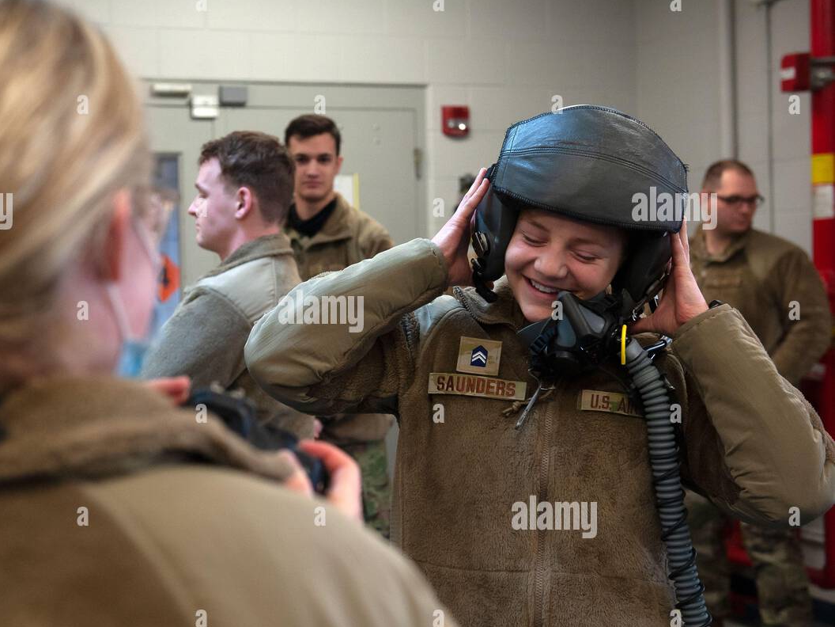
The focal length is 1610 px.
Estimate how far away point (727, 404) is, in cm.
197.1
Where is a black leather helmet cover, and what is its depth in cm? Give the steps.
Location: (585, 189)
Opposite edges: (486, 176), (686, 197)
Size in pixels = √((686 - 486)² + (197 - 176)²) = 201 px
Actual size ≈ 24.8 cm
Depth = focal length · actual size / size in pixels = 1610 · 24.8 / 201 = 198.6 cm
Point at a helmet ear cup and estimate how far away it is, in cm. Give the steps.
Location: (492, 237)
Opposite edges: (482, 286), (496, 194)
Size in pixels = √((496 - 482)² + (286 - 194)²) = 93 px
Actual size ≈ 11.9 cm
Depth = focal length · actual size / size in pixels = 1610 · 11.9 / 93 = 206.0 cm
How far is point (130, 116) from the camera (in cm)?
131.6
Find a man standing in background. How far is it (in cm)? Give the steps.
Location: (324, 252)
Opposite edges: (309, 114), (386, 537)
Size in pixels = √((386 - 309)² + (537 - 114)²) = 430 px
Actual size ≈ 106.6 cm
Depth = focal length · actual size / size in pixels = 1610 · 106.6 / 430 = 399.1 cm
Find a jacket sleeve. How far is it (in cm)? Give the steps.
Location: (349, 347)
Opposite edges: (270, 394), (443, 261)
Size in pixels = √((443 - 270)² + (394 - 261)²) = 218 px
Actual size ≈ 28.8 cm
Depth = focal length · actual size / size in pixels = 1610 · 28.8 / 218 = 212.7 cm
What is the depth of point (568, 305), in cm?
199.5
